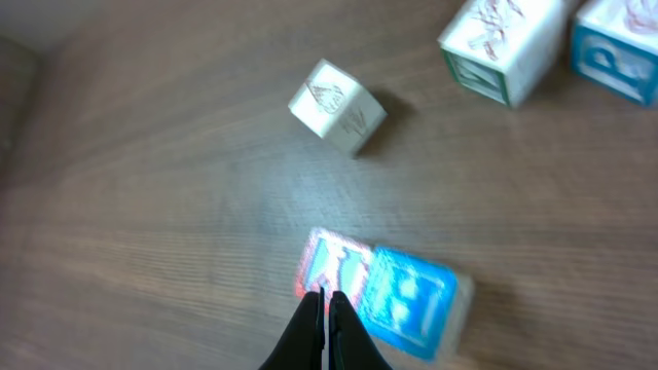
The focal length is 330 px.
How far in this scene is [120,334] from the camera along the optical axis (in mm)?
252

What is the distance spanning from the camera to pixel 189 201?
24.8 cm

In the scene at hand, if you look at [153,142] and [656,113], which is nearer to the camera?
[656,113]

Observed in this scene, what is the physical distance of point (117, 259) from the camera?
0.929 ft

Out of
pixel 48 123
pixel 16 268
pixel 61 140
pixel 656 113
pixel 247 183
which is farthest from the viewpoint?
pixel 48 123

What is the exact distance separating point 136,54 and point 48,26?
33.3cm

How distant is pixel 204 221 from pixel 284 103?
3.88 inches

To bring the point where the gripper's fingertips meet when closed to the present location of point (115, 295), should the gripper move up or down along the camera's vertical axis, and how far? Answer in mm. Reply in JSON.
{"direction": "down", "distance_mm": 56}

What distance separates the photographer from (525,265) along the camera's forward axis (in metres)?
0.12

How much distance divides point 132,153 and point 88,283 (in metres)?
0.12

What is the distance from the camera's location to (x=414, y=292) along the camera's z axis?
0.11 metres

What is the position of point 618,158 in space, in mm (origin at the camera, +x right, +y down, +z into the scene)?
(103, -9, 116)

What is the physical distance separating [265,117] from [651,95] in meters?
0.19

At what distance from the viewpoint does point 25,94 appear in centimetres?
62.9

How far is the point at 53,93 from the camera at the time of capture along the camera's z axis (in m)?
0.53

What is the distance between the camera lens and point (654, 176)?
11.0 centimetres

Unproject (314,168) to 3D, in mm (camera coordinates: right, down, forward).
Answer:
(-7, -9, 190)

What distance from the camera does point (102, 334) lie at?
266 millimetres

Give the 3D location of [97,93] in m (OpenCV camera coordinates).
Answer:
(-0.291, -0.117, 0.421)

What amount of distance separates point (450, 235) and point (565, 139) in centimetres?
5.7

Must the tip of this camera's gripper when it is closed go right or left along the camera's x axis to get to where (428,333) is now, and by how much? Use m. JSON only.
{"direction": "right", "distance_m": 0.033}

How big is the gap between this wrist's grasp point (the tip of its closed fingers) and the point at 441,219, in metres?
0.07

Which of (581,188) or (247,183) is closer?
(581,188)

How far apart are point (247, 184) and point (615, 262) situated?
185 millimetres

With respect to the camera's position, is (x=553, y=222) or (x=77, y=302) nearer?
(x=553, y=222)

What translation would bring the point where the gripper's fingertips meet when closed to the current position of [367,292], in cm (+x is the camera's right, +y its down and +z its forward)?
(1.5, 0.4, 2.6)

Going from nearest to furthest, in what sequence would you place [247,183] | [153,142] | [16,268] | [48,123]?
[247,183], [153,142], [16,268], [48,123]
